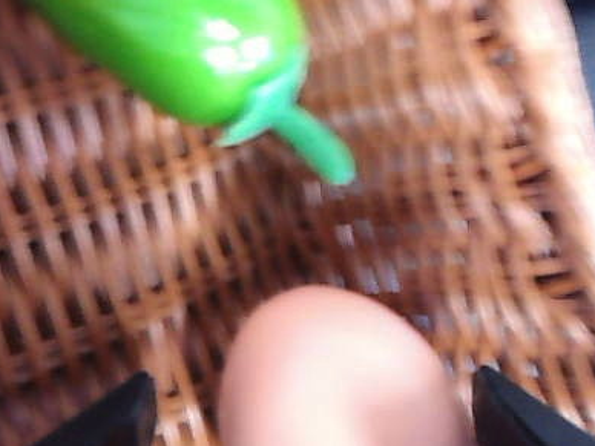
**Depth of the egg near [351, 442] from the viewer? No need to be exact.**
11 cm.

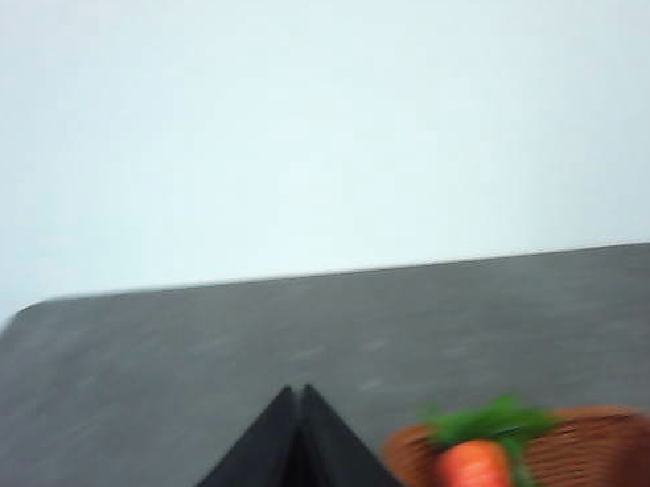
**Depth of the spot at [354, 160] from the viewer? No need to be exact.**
79 cm.

